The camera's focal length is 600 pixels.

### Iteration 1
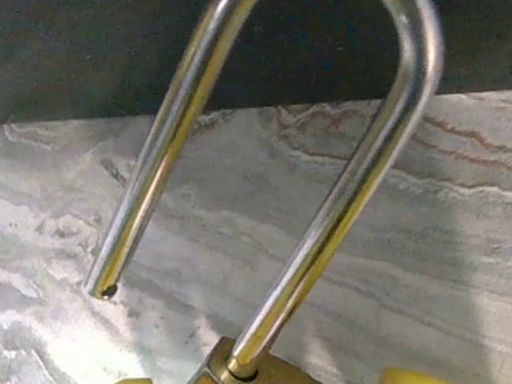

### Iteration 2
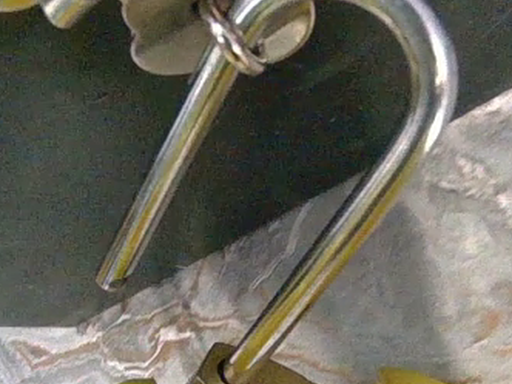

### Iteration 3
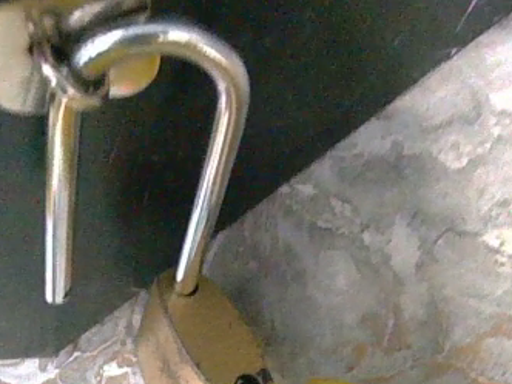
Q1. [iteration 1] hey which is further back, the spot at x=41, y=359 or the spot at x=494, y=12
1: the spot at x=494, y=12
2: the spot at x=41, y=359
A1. 2: the spot at x=41, y=359

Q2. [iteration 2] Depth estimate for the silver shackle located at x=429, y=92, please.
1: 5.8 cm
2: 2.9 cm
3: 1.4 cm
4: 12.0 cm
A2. 1: 5.8 cm

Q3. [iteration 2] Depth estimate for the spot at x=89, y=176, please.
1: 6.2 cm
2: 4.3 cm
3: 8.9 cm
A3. 3: 8.9 cm

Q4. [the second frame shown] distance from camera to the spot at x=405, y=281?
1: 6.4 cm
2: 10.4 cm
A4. 2: 10.4 cm

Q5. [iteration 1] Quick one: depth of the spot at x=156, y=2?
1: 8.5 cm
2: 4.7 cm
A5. 1: 8.5 cm

